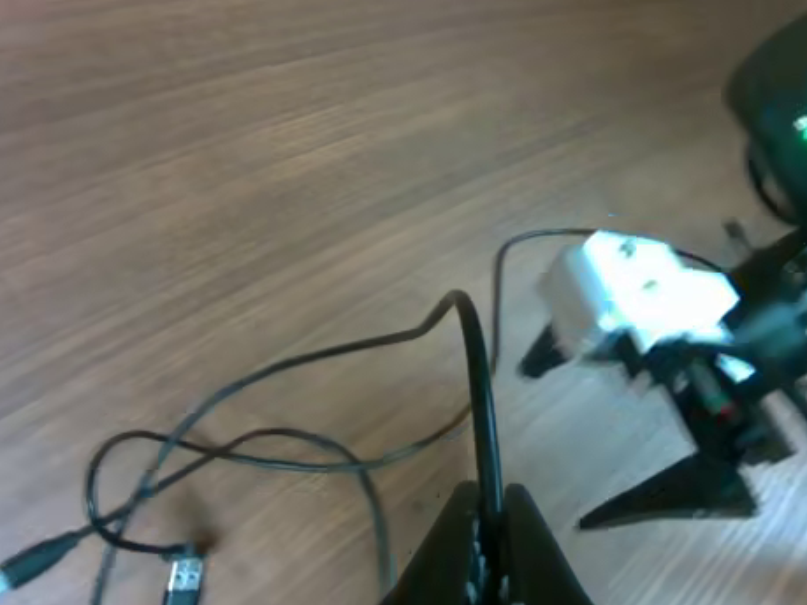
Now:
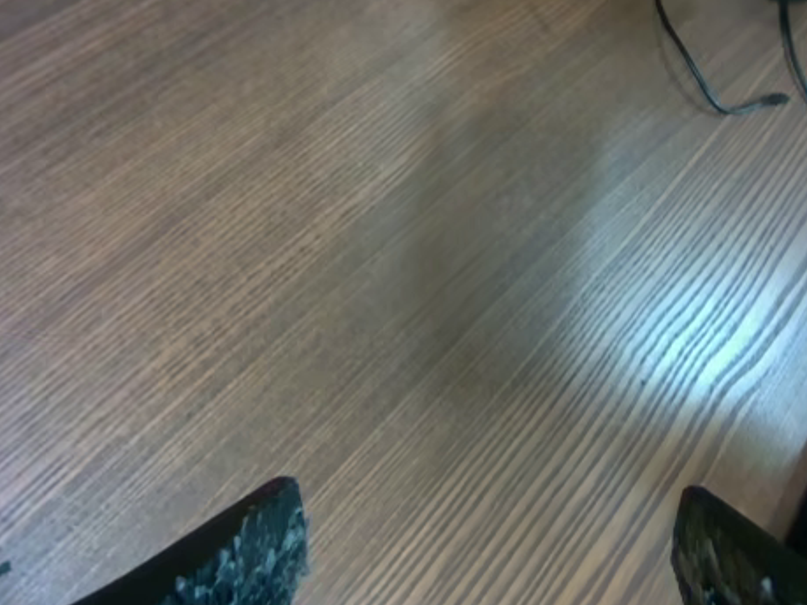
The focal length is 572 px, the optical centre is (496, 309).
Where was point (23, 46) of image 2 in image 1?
[456, 197]
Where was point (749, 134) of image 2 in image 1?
out of view
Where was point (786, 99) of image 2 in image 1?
out of view
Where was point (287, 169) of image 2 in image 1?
hidden
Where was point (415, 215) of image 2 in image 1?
hidden
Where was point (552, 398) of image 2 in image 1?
hidden
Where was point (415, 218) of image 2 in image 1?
hidden
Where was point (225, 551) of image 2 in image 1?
on the gripper
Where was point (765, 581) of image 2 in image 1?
on the gripper
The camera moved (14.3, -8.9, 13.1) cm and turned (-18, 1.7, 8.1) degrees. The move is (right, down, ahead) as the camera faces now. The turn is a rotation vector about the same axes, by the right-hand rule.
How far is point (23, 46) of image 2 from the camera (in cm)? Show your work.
Match in image 1: (456, 197)
Lens distortion: small
Corrected for the turn = (456, 197) rotated by (18, -1.7, -8.1) degrees = (402, 0)
Shift in x = 402 − 23 = 379 px
Pixels from centre = 402 − 496 = -94 px
Depth = (focal length × move right − pixels from centre × move ahead) ÷ shift = (572 × 14.3 − (-94) × 13.1) ÷ 379 = (8179.6 − (-1231.4)) ÷ 379 = 9411 ÷ 379 = 24.8 cm
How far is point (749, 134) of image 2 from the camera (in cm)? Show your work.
Match in image 1: out of view, so can't triangulate
Estimated depth ≈ 43.0 cm
